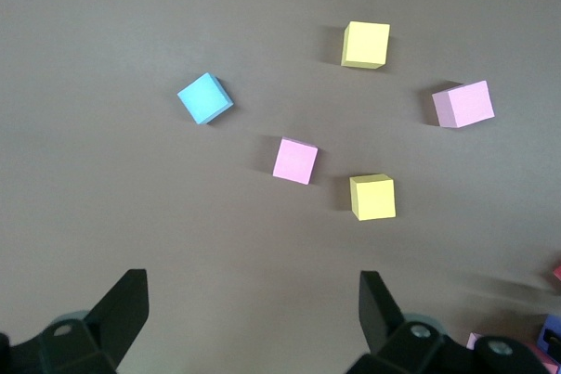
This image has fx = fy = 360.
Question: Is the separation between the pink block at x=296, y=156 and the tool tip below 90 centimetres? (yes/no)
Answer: yes

